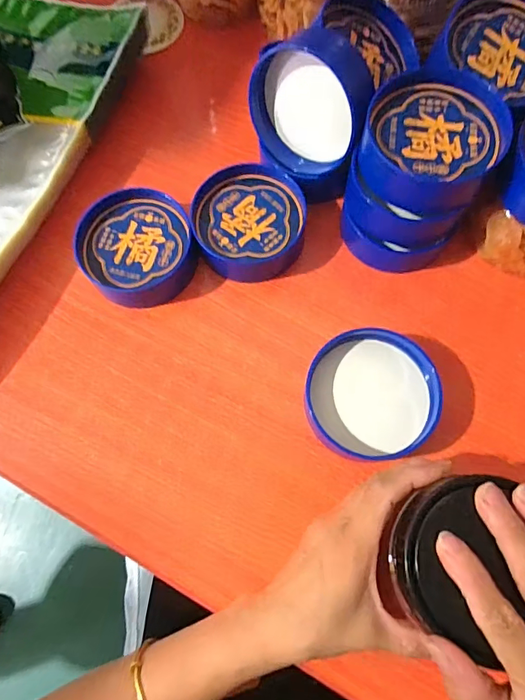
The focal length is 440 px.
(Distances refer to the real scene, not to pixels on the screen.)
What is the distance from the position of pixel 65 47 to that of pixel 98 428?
0.359 m

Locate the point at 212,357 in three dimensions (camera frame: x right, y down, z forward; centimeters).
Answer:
(-4.0, 0.6, 35.2)

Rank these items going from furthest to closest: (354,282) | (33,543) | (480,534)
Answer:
1. (33,543)
2. (354,282)
3. (480,534)

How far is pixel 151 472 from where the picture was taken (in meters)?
0.327

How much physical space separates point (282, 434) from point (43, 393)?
0.192 m

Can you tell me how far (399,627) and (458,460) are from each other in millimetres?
124

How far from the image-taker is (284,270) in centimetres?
37.3

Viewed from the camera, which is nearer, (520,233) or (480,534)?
(480,534)

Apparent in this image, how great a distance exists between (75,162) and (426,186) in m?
0.297

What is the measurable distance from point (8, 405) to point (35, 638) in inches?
38.18

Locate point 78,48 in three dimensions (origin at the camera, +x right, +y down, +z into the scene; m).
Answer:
(-0.171, -0.279, 0.408)

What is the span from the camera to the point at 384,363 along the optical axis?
33.1 centimetres

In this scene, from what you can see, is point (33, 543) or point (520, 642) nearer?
point (520, 642)

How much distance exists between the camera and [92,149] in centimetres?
41.3

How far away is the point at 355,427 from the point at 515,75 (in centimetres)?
28.8

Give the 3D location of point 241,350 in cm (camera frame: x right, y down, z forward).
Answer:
(-1.6, 0.0, 35.2)

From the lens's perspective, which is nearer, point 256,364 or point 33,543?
point 256,364

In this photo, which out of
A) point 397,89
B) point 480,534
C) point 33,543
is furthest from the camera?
point 33,543

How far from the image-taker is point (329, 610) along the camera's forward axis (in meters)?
0.240

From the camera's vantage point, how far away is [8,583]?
3.350 ft

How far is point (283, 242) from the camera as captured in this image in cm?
36.2

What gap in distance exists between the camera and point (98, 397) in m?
0.348

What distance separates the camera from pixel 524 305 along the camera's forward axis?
0.359 metres
